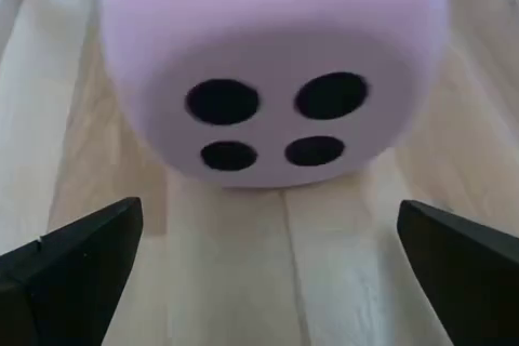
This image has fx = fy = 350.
how about the pink die, up or down from the gripper's centerline in the gripper cam?
[A] down
[B] up
=> B
